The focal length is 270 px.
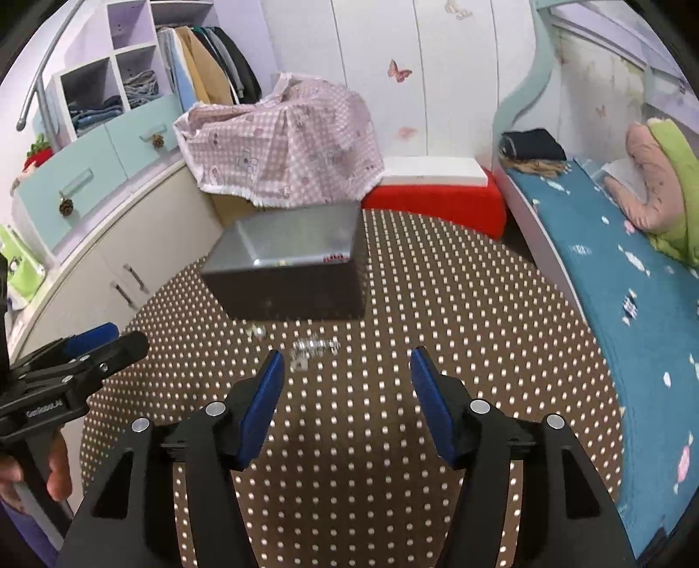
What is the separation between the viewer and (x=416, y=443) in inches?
6.16

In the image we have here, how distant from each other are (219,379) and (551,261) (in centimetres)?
93.6

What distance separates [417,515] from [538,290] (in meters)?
0.227

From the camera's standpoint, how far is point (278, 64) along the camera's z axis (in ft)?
3.410

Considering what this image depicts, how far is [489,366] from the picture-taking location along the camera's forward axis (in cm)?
18.3

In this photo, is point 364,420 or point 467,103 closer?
point 364,420

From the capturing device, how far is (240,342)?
245 mm

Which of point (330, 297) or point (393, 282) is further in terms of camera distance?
point (393, 282)

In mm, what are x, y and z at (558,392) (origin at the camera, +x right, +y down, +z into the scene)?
(166, 79, 150)

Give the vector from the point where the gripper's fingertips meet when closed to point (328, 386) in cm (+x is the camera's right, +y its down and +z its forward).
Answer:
(-1.4, 3.7, 7.1)

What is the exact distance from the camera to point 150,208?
2.243ft

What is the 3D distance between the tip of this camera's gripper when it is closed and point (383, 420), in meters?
0.075

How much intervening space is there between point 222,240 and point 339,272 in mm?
142

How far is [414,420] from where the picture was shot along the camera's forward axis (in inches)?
6.65

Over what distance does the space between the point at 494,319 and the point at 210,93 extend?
4.136 feet

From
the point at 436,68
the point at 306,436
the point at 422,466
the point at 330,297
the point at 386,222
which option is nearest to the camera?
the point at 422,466

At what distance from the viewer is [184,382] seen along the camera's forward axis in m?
0.221

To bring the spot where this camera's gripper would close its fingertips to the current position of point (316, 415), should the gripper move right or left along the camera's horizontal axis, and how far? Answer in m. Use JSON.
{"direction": "left", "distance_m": 0.021}

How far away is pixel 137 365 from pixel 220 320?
12.9cm

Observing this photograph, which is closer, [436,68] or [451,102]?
[436,68]

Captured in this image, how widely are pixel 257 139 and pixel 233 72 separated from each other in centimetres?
68.1

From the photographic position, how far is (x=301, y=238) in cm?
29.5

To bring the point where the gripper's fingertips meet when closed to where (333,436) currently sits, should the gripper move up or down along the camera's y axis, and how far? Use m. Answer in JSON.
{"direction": "down", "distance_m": 0.065}

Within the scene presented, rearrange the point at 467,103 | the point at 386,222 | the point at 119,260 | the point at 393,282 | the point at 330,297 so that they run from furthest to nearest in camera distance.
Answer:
the point at 467,103 > the point at 119,260 > the point at 386,222 > the point at 393,282 > the point at 330,297

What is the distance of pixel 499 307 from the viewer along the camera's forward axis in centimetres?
21.8

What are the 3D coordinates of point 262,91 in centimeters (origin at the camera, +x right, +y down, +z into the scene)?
(-44.3, -107.8, 111.6)

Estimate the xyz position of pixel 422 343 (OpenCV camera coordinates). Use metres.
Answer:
(0.064, 0.042, 0.211)
